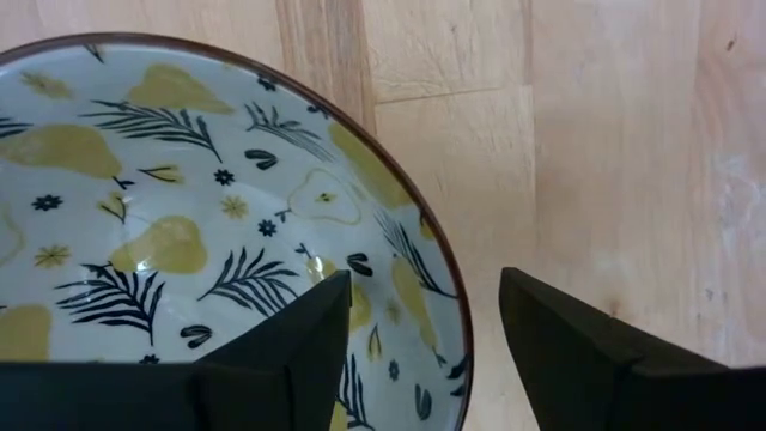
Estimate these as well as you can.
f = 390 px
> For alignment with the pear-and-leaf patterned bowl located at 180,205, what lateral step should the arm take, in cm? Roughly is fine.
7 left
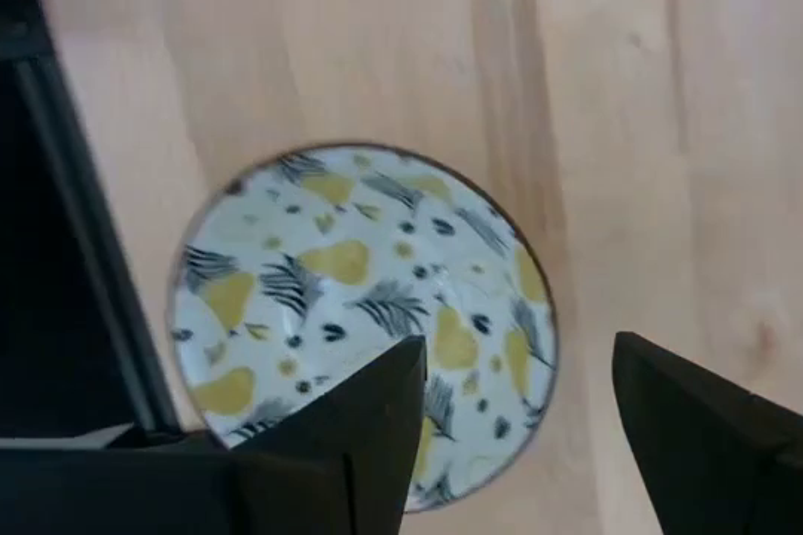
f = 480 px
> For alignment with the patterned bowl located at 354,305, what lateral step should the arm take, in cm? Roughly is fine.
5 left
